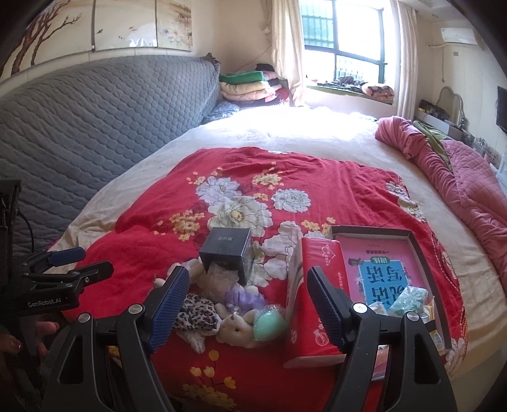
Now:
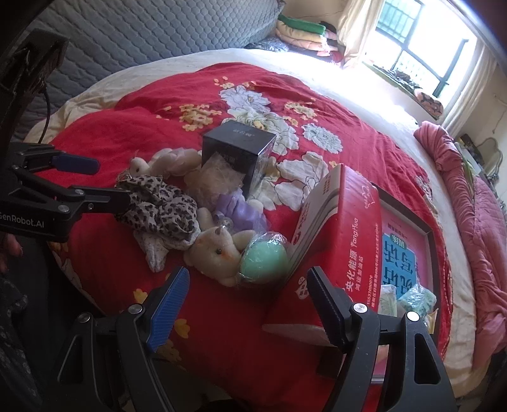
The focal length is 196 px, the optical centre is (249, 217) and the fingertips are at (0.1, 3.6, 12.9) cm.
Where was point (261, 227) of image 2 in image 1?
[260, 304]
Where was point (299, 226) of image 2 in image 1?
[287, 292]
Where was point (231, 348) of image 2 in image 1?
[266, 386]
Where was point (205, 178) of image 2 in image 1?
[212, 283]
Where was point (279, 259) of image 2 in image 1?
[278, 322]
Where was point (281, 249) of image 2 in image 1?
[277, 314]
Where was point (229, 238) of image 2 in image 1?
[241, 319]
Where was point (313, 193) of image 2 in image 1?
[290, 264]
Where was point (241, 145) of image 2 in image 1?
[227, 251]
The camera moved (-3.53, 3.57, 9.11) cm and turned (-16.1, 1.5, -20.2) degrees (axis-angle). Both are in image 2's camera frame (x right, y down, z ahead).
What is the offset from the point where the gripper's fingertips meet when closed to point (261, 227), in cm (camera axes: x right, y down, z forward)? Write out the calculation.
Match in image 1: (260, 304)
Lens distortion: too large to triangulate
Estimated depth ~ 19.7 cm
Right of the camera = (x - centre x) * depth / focal length = (261 - 249) * 19.7 / 196 = 1.2 cm
Down from the camera = (y - centre y) * depth / focal length = (227 - 217) * 19.7 / 196 = 1.0 cm
From the fingertips = (right, down, depth) - fingertips = (1.2, 1.0, 19.7) - (0.1, 3.6, 12.9) = (1.1, -2.6, 6.8) cm
Would closing now pinch that exact spot? no
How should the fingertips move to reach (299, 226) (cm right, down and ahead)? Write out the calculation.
Match in image 1: (287, 292)
Lens distortion: small
Corrected for the turn = (287, 292) rotated by (16.1, -1.5, 20.2) degrees = (262, 241)
Disparity in x = 262 - 299 = -37 px
Pixels from centre = 262 - 249 = 13 px
Depth = (focal length * move right - pixels from centre * move ahead) / disparity = (196 * (-3.53) - 13 * 9.11) / (-37) = (-691.88 - 118.43) / (-37) = -810.31 / (-37) = 21.9 cm
Right of the camera = (x - centre x) * depth / focal length = (299 - 249) * 21.9 / 196 = 5.6 cm
Down from the camera = (y - centre y) * depth / focal length = (226 - 217) * 21.9 / 196 = 1.0 cm
From the fingertips = (right, down, depth) - fingertips = (5.6, 1.0, 21.9) - (0.1, 3.6, 12.9) = (5.5, -2.6, 9.0) cm
Would closing now pinch that exact spot? no
